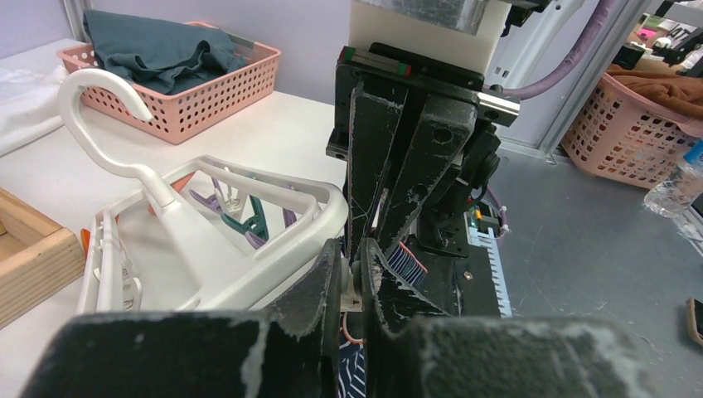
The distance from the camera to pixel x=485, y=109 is 5.9in.
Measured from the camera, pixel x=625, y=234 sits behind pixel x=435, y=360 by 22.2in.
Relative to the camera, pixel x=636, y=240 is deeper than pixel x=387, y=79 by 17.6in.
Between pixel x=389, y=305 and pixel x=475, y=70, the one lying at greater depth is pixel x=475, y=70.
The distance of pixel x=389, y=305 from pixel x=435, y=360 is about 1.9in.
